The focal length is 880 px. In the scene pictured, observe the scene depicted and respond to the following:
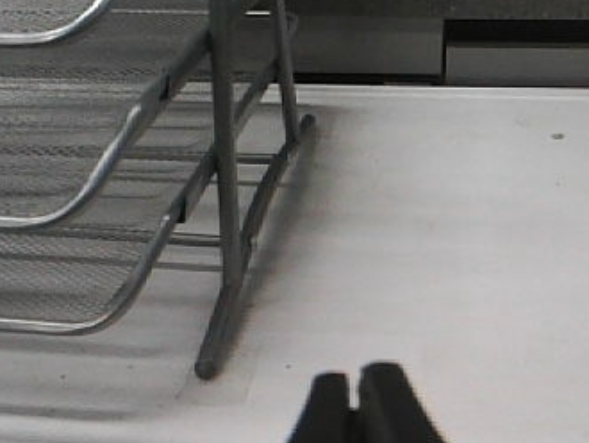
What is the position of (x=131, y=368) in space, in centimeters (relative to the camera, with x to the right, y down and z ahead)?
(-7.4, 6.7, 41.1)

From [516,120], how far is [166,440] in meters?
0.365

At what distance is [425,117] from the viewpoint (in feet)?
2.081

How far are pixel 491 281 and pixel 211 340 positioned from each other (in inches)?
5.85

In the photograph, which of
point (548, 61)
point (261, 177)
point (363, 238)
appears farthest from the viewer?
point (548, 61)

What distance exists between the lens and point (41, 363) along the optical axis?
0.419 metres

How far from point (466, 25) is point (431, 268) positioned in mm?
272

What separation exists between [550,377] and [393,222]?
15.2 centimetres

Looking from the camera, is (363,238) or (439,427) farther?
(363,238)

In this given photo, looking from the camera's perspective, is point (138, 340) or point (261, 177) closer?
point (138, 340)

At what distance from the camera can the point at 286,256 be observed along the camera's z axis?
0.486m

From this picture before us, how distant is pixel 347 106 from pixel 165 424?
341 millimetres

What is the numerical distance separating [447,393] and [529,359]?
4.5 centimetres

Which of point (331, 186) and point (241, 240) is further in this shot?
point (331, 186)

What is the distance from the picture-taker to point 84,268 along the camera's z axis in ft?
1.567

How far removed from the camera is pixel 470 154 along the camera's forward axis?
58.1 centimetres

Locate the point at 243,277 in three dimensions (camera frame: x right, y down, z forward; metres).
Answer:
(-0.026, 0.028, 0.448)

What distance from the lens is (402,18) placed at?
0.668m

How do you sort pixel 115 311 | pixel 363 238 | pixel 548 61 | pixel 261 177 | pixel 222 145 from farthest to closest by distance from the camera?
pixel 548 61, pixel 261 177, pixel 363 238, pixel 222 145, pixel 115 311

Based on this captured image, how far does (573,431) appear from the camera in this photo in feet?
1.172

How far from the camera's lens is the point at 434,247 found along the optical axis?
485 millimetres

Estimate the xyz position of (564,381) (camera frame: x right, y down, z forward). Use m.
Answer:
(0.119, 0.070, 0.384)

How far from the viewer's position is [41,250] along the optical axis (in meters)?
0.496
